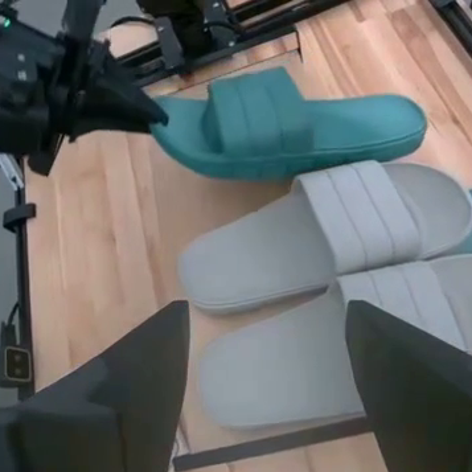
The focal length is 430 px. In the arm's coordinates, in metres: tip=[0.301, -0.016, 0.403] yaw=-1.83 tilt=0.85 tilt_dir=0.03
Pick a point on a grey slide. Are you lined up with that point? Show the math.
Grey slide: at (276, 378)
Spot straight below the gripper: (345, 399)
Offset right in the picture ~ -0.050 m
Offset up in the picture ~ 0.016 m
Picture right, in the arm's axes = (cos(yaw), sin(yaw)) = (cos(-1.83), sin(-1.83)) = (-0.256, -0.967)
Picture up, in the arm's axes = (-sin(yaw), cos(yaw)) = (0.967, -0.256)
Move = offset right * picture right + offset up * picture up = -0.050 * (-0.256, -0.967) + 0.016 * (0.967, -0.256) = (0.028, 0.044) m
Target = tip + move = (0.301, -0.016) + (0.028, 0.044) = (0.329, 0.028) m
Distance to move = sqrt(0.028**2 + 0.044**2) = 0.052 m
Lined up (within 0.02 m)? 0.052 >= 0.02, so no
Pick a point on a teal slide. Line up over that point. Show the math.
Teal slide: at (255, 134)
Spot straight below the gripper: (345, 399)
Offset right in the picture ~ -0.048 m
Offset up in the picture ~ 0.207 m
Picture right, in the arm's axes = (cos(yaw), sin(yaw)) = (cos(-1.83), sin(-1.83)) = (-0.256, -0.967)
Picture up, in the arm's axes = (-sin(yaw), cos(yaw)) = (0.967, -0.256)
Move = offset right * picture right + offset up * picture up = -0.048 * (-0.256, -0.967) + 0.207 * (0.967, -0.256) = (0.212, -0.007) m
Target = tip + move = (0.301, -0.016) + (0.212, -0.007) = (0.513, -0.023) m
Distance to move = sqrt(0.212**2 + (-0.007)**2) = 0.212 m
Already lined up (within 0.02 m)? 0.212 >= 0.02, so no
